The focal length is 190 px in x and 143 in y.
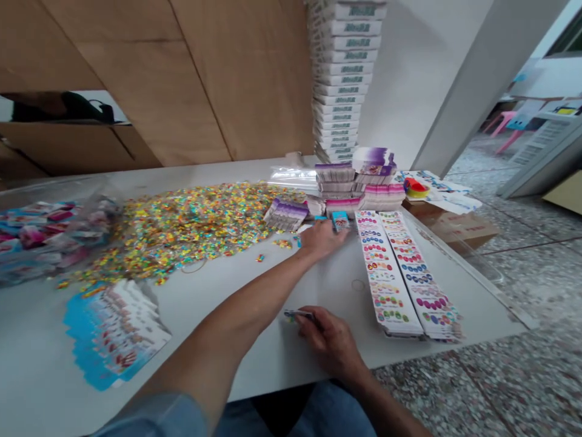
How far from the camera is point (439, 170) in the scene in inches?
48.27

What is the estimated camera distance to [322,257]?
415 mm

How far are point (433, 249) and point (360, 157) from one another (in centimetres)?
39.7

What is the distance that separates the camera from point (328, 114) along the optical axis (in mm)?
679

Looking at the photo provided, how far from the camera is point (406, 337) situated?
30.7cm

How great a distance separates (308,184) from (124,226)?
0.649 meters

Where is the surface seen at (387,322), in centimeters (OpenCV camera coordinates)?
(16.2, 23.0, 30.5)

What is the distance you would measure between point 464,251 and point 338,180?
81.2cm

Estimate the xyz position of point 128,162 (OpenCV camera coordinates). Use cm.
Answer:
(-86.4, -39.5, 111.5)

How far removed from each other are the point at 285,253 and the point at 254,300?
24.6 cm

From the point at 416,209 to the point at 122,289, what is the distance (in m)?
1.118

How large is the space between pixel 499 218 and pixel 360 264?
1.944 m

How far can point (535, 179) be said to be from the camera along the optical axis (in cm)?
147.4

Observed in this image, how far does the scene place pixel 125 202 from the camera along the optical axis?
79.2 cm

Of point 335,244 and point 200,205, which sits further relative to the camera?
point 200,205

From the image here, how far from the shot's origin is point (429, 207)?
0.939 m

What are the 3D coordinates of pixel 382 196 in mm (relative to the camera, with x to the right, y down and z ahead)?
(263, -82, 535)

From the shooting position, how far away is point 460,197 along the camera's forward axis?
90.2 cm

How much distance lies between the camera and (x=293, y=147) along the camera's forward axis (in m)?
1.090
